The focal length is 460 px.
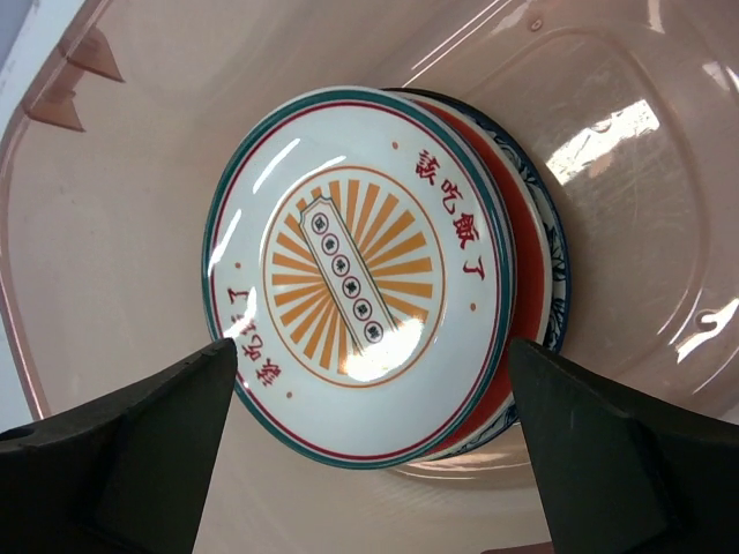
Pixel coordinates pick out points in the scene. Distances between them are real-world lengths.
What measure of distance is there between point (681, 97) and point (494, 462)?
223mm

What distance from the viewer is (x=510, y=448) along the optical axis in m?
0.273

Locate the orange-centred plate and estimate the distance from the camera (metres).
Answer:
[358, 283], 0.241 metres

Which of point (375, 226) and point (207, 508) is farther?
point (207, 508)

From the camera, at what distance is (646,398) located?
93 millimetres

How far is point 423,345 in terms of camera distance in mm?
224

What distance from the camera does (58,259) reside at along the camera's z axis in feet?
1.674

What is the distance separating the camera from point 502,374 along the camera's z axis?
0.713 feet

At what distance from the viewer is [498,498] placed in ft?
0.921

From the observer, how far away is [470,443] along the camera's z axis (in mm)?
238

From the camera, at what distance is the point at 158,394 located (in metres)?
0.098

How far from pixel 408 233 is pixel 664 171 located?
0.131 meters

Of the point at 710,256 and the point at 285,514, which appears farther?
the point at 285,514

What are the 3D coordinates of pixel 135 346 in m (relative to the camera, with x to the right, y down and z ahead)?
(-0.239, 0.067, 0.450)

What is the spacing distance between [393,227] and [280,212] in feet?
0.234

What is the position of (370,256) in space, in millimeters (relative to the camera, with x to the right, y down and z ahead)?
(-3, -12, 235)

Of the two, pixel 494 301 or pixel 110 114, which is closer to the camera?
pixel 494 301
